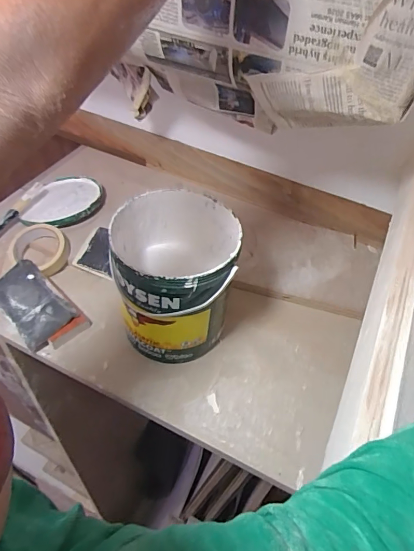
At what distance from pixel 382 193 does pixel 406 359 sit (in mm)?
452

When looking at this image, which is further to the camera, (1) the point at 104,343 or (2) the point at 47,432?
(2) the point at 47,432

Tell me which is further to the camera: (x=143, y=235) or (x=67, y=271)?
(x=67, y=271)

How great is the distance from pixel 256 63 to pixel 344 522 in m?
0.412

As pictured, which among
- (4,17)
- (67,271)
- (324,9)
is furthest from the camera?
(67,271)

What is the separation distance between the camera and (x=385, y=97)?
38.8cm

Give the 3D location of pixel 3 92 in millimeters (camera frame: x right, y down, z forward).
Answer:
(-111, -100, 220)

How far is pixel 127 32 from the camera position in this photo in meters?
0.256

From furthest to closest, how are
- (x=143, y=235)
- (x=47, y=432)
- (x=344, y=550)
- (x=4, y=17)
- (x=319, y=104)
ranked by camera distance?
(x=47, y=432)
(x=143, y=235)
(x=319, y=104)
(x=4, y=17)
(x=344, y=550)

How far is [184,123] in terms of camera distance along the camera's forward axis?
2.589 ft

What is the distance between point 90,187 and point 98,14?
0.596 metres

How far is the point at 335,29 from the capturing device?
36.5cm

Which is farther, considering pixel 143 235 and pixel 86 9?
pixel 143 235

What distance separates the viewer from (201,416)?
0.557m

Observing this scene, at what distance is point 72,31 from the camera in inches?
9.04

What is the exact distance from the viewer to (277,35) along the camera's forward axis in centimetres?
38.9

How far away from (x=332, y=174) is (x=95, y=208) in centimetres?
44.7

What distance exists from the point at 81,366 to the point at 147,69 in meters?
0.446

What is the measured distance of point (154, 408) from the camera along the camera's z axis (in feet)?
1.834

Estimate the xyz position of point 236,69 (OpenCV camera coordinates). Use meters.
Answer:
(0.032, -0.224, 0.436)

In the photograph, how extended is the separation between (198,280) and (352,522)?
328mm

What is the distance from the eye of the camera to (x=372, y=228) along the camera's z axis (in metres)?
0.770

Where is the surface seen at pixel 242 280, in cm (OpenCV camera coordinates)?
(6.1, 0.8, 69.2)
